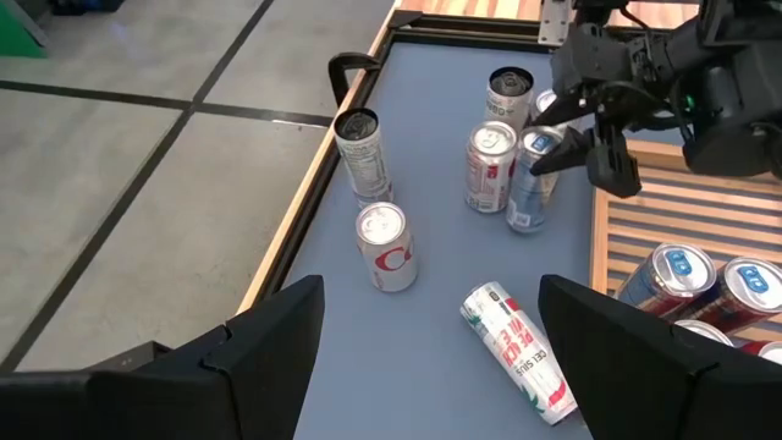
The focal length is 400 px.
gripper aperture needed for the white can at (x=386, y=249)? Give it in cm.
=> 6.0
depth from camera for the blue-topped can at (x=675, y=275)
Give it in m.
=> 0.362
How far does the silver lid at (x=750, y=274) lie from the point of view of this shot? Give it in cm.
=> 35.4
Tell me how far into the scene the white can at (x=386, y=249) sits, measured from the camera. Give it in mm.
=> 436
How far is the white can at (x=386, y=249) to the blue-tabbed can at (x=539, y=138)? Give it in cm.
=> 20.5
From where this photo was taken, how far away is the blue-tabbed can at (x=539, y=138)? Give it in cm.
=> 42.6
